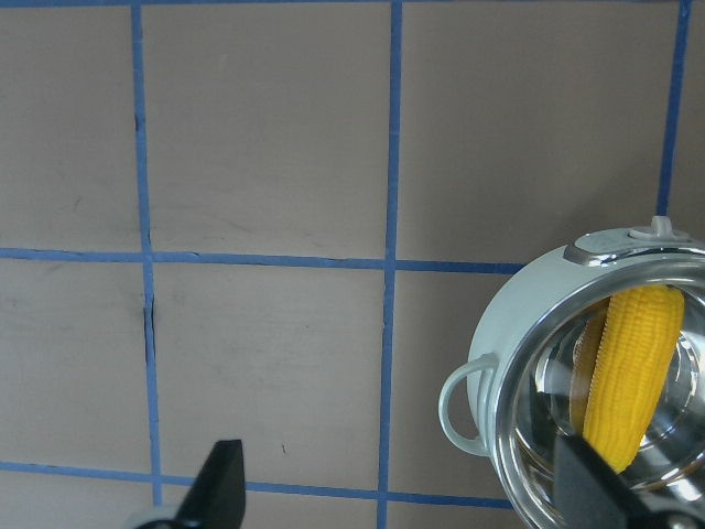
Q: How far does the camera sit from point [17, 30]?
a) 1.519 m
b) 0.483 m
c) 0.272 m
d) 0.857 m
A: b
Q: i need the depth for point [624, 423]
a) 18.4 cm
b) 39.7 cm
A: b
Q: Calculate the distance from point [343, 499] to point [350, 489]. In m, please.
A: 0.014 m
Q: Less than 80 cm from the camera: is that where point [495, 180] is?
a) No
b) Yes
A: b
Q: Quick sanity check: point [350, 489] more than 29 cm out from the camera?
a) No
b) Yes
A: b
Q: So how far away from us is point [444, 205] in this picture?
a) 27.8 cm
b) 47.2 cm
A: b
